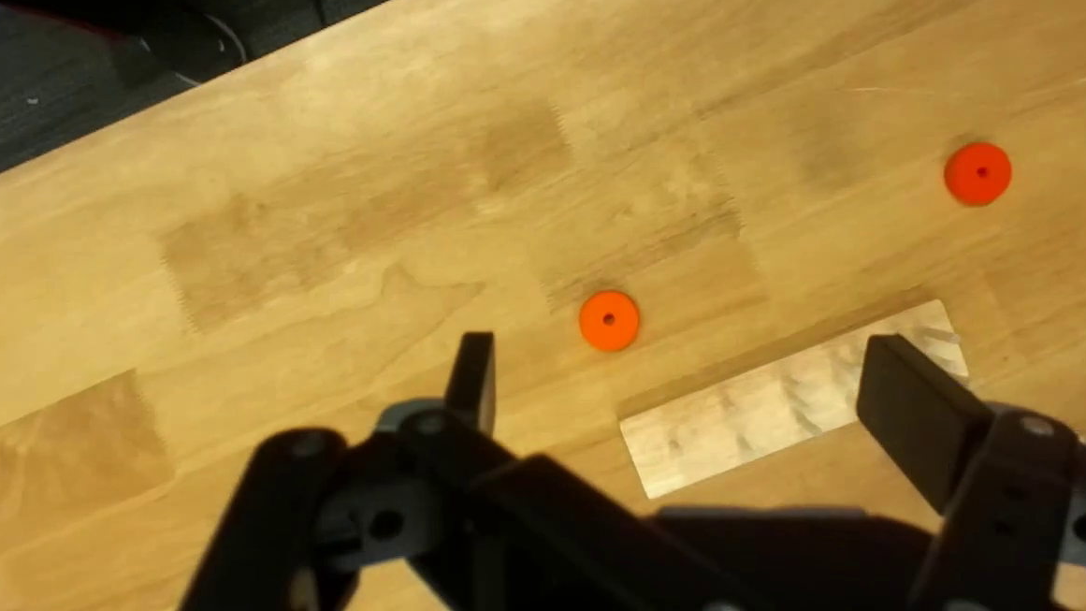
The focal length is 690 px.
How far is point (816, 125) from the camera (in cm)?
43.5
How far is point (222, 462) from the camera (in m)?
0.45
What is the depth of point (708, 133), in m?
0.44
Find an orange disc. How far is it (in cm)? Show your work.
Location: (609, 319)
Endpoints: (609, 290), (609, 351)
Span in the image = 351 - 290 = 61 px
Physical span ≈ 3.9 cm
Depth = focal length * physical span / span in the image = 690 * 3.9 / 61 = 44.1 cm
